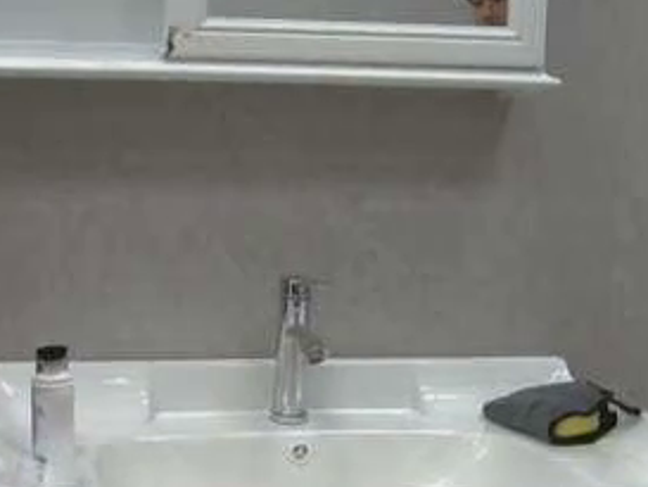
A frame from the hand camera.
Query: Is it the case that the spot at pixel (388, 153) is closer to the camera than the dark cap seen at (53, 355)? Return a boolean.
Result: false
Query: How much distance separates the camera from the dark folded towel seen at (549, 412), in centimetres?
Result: 116.4 centimetres
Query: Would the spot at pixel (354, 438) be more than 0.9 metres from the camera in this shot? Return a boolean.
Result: true
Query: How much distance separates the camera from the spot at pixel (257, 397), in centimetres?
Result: 124.4 centimetres
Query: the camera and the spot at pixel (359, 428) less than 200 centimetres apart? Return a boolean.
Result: true
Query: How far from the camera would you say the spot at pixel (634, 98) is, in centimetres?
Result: 139.5 centimetres
